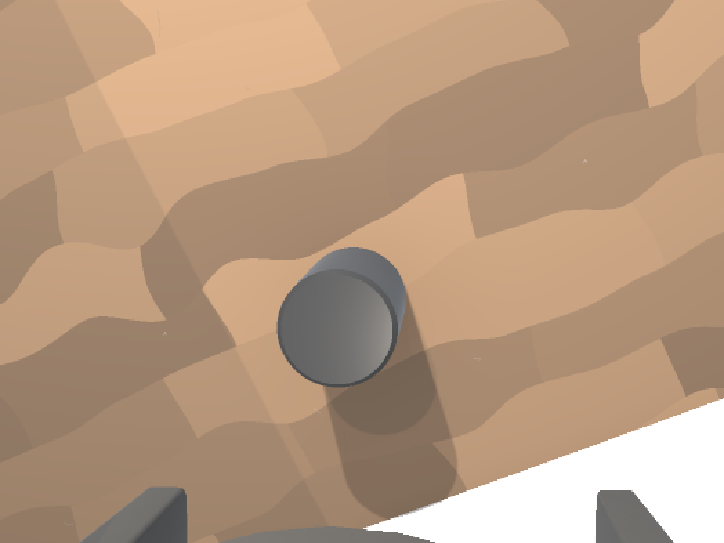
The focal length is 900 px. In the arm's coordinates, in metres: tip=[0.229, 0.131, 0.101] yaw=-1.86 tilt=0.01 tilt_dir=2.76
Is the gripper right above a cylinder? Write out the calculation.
Cylinder: at (343, 318)
Spot straight below the gripper: (425, 311)
Offset right in the image ~ -0.022 m
Offset up in the image ~ 0.008 m
Image right, in the arm's axes = (cos(yaw), sin(yaw)) = (cos(-1.86), sin(-1.86)) = (-0.285, -0.958)
Image up, in the arm's axes = (-sin(yaw), cos(yaw)) = (0.958, -0.285)
Move = offset right * image right + offset up * image up = -0.022 * (-0.285, -0.958) + 0.008 * (0.958, -0.285) = (0.014, 0.019) m
Target = tip + move = (0.229, 0.131) + (0.014, 0.019) = (0.243, 0.150) m
Length of the move = sqrt(0.014**2 + 0.019**2) = 0.024 m
Lined up (within 0.02 m)? 0.024 >= 0.02, so no
